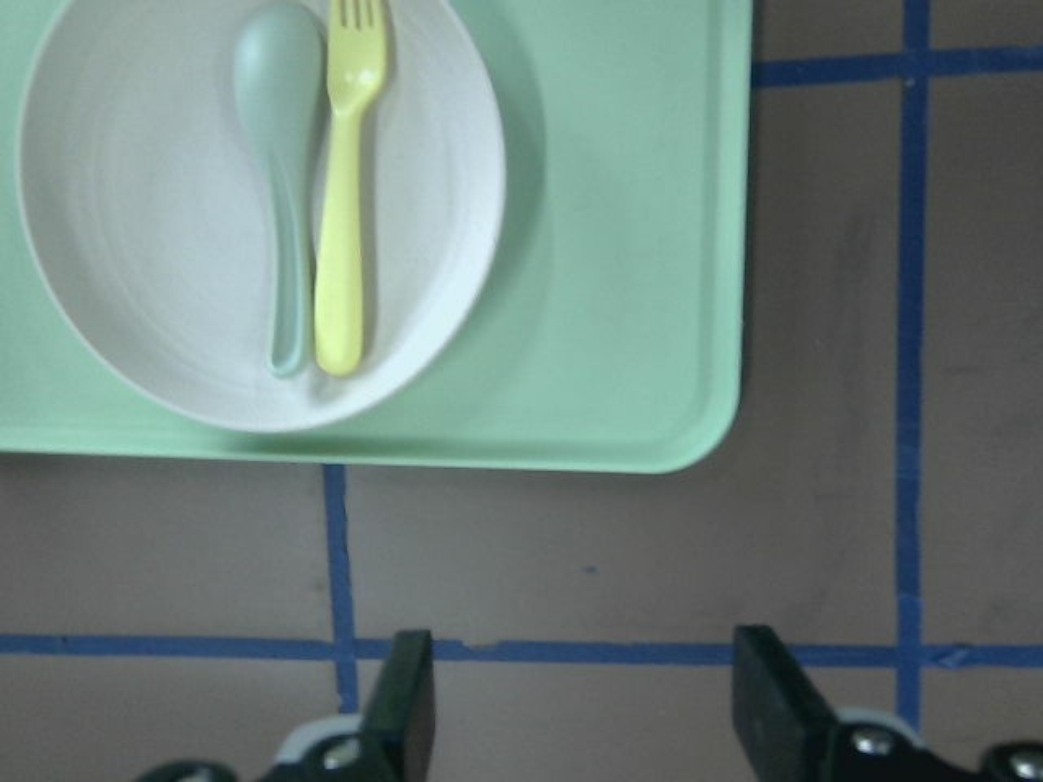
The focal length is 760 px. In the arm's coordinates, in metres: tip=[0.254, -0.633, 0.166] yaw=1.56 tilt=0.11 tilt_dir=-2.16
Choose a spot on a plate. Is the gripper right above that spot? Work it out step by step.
Plate: at (139, 183)
Going straight down, the gripper lands at: (591, 510)
Offset right in the image ≈ -0.188 m
Offset up in the image ≈ 0.143 m
Image right, in the arm's axes = (cos(yaw), sin(yaw)) = (cos(1.56), sin(1.56)) = (0.011, 1.000)
Image up, in the arm's axes = (-sin(yaw), cos(yaw)) = (-1.000, 0.011)
Move = offset right × image right + offset up × image up = -0.188 × (0.011, 1.000) + 0.143 × (-1.000, 0.011) = (-0.145, -0.186) m
New position = tip + move = (0.254, -0.633) + (-0.145, -0.186) = (0.109, -0.819) m
Length of the move = √((-0.145)² + (-0.186)²) = 0.236 m
Lined up (within 0.02 m)? 0.236 ≥ 0.02, so no
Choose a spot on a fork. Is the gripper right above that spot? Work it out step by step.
Fork: at (356, 69)
Going straight down, the gripper lands at: (591, 510)
Offset right in the image ≈ -0.090 m
Offset up in the image ≈ 0.182 m
Image right, in the arm's axes = (cos(yaw), sin(yaw)) = (cos(1.56), sin(1.56)) = (0.011, 1.000)
Image up, in the arm's axes = (-sin(yaw), cos(yaw)) = (-1.000, 0.011)
Move = offset right × image right + offset up × image up = -0.090 × (0.011, 1.000) + 0.182 × (-1.000, 0.011) = (-0.183, -0.088) m
New position = tip + move = (0.254, -0.633) + (-0.183, -0.088) = (0.071, -0.721) m
Length of the move = √((-0.183)² + (-0.088)²) = 0.203 m
Lined up (within 0.02 m)? 0.203 ≥ 0.02, so no
